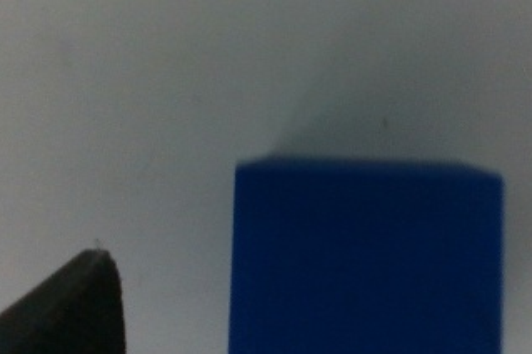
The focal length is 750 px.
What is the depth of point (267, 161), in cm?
18.1
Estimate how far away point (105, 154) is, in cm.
18.7
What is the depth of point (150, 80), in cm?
18.7
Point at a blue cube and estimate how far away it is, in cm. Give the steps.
Pixel: (369, 284)
Edge pixels: (230, 284), (500, 288)
Apparent size = sqrt((500 - 230)**2 + (288 - 284)**2) = 270 px
Real size ~ 4.8 cm
Distance from the camera = focal length * real size / apparent size = 750 * 4.8 / 270 = 13.3 cm
